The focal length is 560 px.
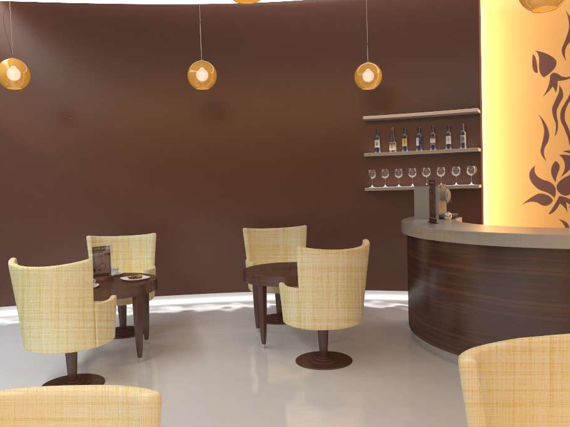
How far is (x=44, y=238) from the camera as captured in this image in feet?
22.4

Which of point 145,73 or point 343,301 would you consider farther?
point 145,73

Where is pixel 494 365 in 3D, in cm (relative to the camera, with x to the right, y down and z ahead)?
(65, 48, 176)

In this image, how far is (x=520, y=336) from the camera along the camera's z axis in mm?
4109

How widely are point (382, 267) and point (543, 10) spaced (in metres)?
4.12

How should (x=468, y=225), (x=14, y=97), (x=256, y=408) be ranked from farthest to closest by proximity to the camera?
(x=14, y=97) → (x=468, y=225) → (x=256, y=408)

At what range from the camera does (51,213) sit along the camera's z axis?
683 centimetres

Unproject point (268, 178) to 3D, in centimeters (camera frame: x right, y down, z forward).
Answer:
(-22, -45, 717)

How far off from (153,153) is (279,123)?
5.40ft

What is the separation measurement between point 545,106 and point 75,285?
582 centimetres

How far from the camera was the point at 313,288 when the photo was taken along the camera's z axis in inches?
171

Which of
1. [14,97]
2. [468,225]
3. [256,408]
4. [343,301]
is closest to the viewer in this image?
[256,408]

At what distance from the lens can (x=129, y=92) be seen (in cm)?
694

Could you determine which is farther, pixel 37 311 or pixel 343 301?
pixel 343 301

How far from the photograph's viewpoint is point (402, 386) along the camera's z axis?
4.11m

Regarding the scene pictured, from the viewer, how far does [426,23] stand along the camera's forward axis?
673 centimetres

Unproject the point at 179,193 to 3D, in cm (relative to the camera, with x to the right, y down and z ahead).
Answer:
(-135, -25, 710)

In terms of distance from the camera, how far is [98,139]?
6.90 metres

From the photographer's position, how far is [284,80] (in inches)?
279

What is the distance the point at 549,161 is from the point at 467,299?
11.0ft

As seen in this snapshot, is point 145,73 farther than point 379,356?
Yes

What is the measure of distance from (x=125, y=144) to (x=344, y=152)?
2770 mm

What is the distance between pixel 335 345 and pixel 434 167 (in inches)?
109
